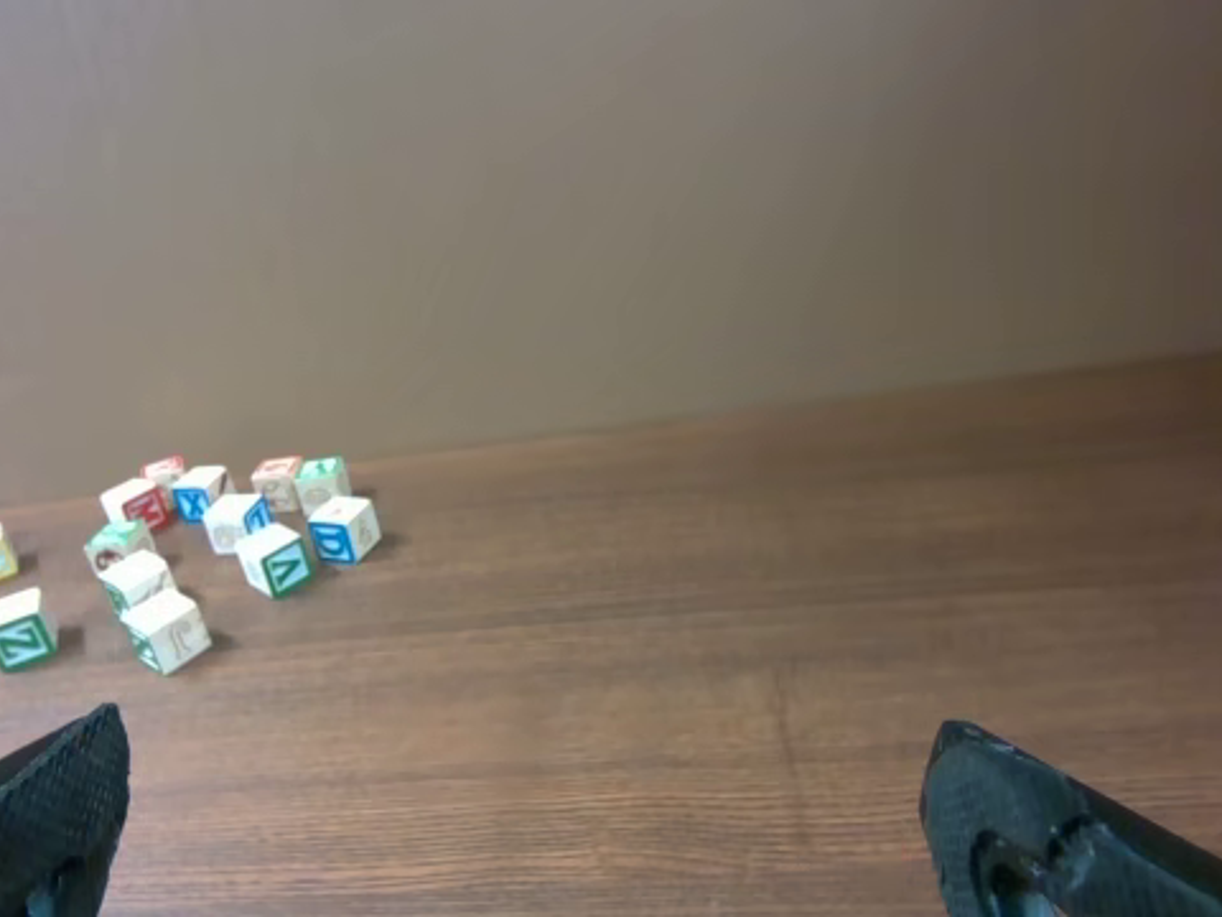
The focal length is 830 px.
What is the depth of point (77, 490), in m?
0.686
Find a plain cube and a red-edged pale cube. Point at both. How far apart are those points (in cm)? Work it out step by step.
Plain cube: pixel (164, 625), depth ≈ 43.3 cm
Red-edged pale cube: pixel (136, 500), depth ≈ 58.8 cm
Gap in the image plane ≈ 10.5 cm
Depth gap = 58.8 - 43.3 = 15.5 cm
Total distance = sqrt(gap in the image plane^2 + depth gap^2) = sqrt(10.5^2 + 15.5^2) = 18.7 cm
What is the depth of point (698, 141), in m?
0.549
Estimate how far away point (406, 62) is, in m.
0.535
